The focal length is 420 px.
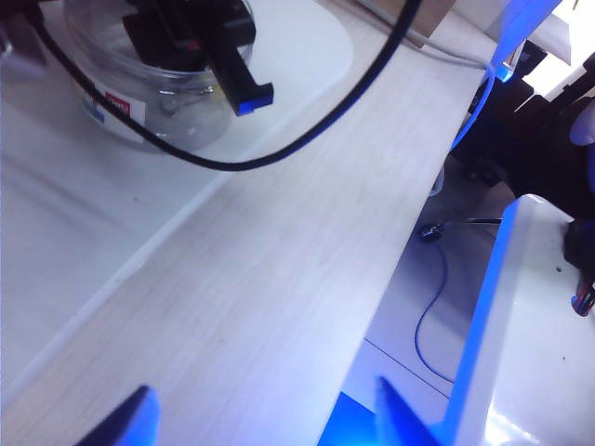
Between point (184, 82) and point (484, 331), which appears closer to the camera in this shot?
point (184, 82)

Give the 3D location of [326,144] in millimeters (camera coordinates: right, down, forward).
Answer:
(20, -75, 394)

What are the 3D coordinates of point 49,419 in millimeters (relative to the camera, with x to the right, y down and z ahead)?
(-140, 107, 231)

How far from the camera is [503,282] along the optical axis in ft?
1.293

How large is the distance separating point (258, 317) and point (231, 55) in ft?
0.590

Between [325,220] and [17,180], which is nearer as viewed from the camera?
[17,180]

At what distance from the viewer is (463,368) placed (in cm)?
36.2

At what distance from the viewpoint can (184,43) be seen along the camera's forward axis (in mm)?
193

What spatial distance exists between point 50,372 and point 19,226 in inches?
3.45

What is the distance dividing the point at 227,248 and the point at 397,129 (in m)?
0.230

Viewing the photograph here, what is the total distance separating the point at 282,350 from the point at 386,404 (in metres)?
0.213

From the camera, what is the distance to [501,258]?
0.415 m

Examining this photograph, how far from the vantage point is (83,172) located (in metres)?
0.237

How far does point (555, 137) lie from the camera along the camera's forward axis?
119.9 centimetres

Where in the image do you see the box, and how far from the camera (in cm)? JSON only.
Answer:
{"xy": [122, 103], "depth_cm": 22.9}

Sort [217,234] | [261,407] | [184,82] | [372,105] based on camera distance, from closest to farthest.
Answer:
1. [184,82]
2. [261,407]
3. [217,234]
4. [372,105]

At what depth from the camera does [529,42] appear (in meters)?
1.147

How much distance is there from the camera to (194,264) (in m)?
0.299
